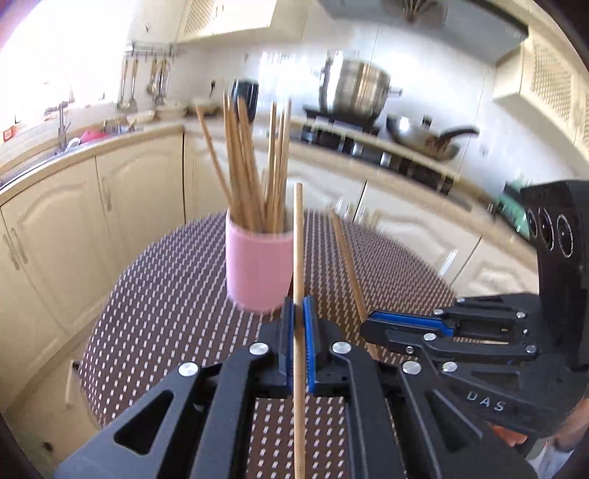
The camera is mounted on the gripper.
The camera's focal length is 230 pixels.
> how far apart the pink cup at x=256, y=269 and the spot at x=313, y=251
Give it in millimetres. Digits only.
169
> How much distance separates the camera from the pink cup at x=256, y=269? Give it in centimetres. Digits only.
23.3
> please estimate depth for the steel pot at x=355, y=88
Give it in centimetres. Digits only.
67.8
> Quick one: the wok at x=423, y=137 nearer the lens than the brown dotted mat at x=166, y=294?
No
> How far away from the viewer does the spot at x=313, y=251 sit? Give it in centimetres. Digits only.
38.6
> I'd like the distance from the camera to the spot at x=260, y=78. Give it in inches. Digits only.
45.2
